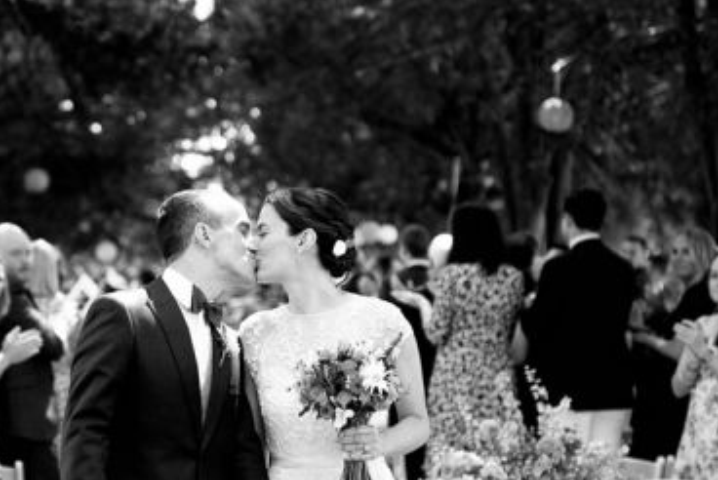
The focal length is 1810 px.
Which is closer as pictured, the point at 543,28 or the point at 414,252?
the point at 414,252

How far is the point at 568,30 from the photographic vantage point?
61.3 feet

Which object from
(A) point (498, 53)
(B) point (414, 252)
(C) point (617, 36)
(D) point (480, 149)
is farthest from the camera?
(D) point (480, 149)

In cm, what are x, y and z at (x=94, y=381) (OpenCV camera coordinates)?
(-72, 38, 489)

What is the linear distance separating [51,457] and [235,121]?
98.8 ft

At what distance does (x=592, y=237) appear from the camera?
32.2 feet

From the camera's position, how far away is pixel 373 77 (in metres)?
27.2

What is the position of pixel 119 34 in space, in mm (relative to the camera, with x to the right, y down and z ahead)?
(-2935, -2530, 22155)

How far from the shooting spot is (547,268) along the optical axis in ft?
31.9

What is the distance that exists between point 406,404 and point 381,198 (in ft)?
105

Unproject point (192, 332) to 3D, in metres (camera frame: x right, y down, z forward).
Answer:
(-0.47, 0.26, 5.08)

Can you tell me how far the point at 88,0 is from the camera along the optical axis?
18.8 meters

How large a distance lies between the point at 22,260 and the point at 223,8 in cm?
1907

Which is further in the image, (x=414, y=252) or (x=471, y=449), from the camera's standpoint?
(x=414, y=252)

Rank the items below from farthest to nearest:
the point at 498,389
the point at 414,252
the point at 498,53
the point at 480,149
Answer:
the point at 480,149
the point at 498,53
the point at 414,252
the point at 498,389

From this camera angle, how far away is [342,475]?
5722mm

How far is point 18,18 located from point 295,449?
10784 mm

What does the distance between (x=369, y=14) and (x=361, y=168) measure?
43.1 feet

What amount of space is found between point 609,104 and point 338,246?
15.8 meters

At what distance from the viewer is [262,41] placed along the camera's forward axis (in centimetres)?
3051

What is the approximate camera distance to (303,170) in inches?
1478

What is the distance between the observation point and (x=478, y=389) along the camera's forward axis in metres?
9.62

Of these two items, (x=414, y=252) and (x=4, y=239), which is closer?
(x=4, y=239)
